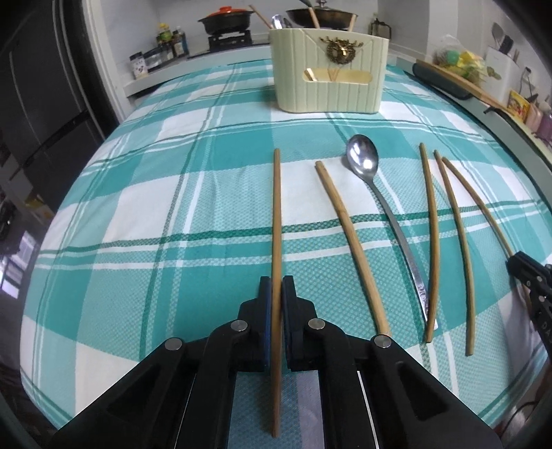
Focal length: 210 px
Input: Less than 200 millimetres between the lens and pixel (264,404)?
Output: yes
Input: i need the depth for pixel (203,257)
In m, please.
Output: 0.14 metres
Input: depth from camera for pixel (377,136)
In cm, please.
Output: 22 centimetres
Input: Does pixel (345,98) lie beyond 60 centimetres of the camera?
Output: no
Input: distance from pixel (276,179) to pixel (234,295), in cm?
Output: 10 centimetres
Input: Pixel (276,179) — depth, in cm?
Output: 18 centimetres
